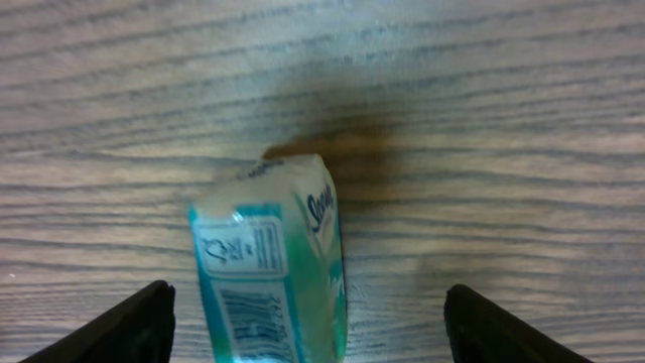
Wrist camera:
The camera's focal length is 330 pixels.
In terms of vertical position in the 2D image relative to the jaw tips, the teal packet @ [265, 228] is further up.
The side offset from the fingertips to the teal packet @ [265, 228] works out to 1 cm left.
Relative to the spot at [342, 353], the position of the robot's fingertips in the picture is higher.
